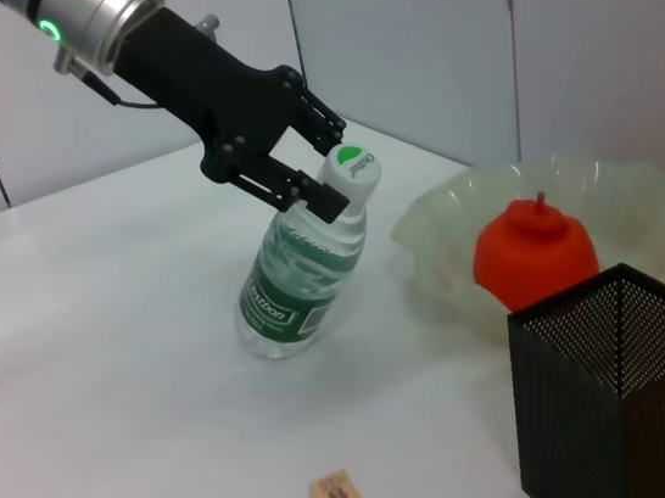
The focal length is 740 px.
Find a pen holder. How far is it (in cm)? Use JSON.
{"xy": [613, 357], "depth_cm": 38.4}
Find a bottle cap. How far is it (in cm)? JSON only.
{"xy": [351, 169], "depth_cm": 42.4}
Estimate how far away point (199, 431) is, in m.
0.468
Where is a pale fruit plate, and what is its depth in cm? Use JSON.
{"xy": [646, 218], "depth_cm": 54.9}
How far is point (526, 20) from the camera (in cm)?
61.0
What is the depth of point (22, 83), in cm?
82.9
